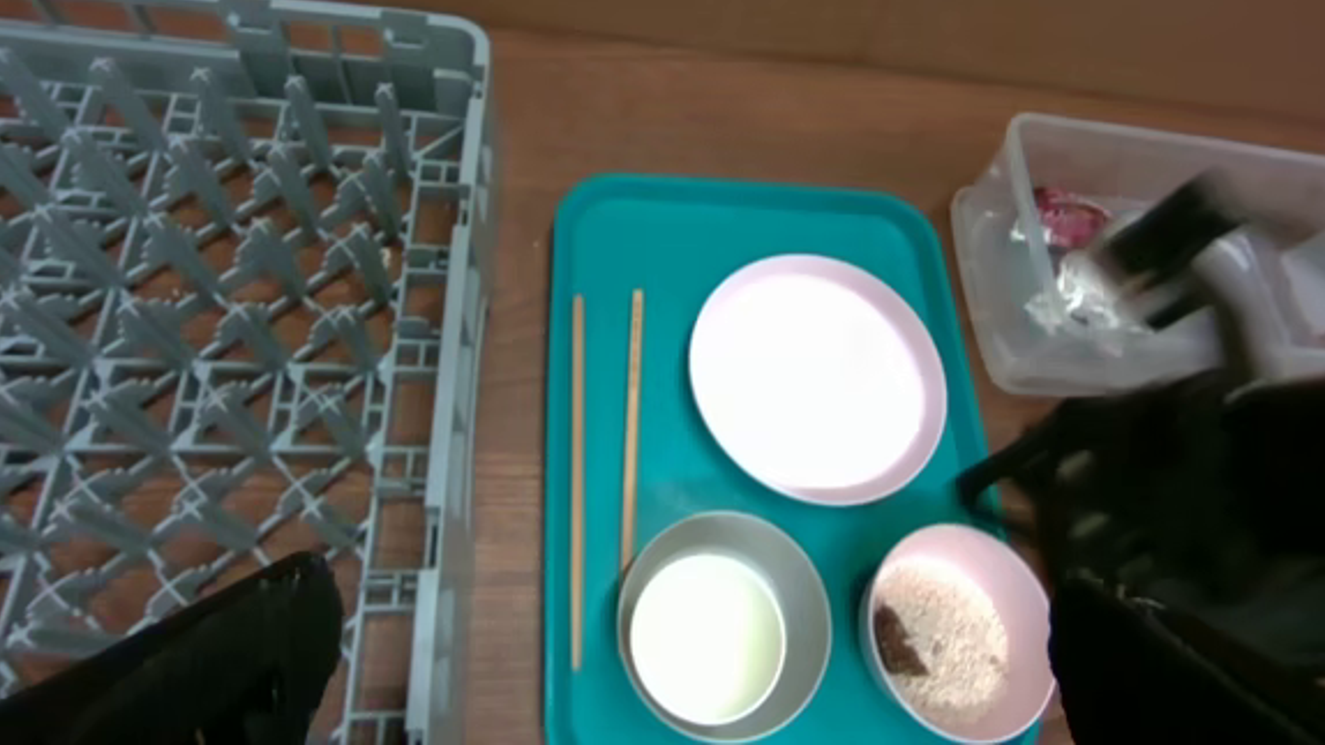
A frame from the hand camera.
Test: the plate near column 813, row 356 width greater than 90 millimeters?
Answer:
Yes.
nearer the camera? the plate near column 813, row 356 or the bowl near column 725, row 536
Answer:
The bowl, by the look of it.
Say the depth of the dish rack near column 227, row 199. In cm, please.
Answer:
Roughly 47.8 centimeters from the viewpoint.
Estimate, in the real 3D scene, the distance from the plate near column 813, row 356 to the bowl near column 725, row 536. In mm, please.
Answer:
My estimate is 157 millimeters.
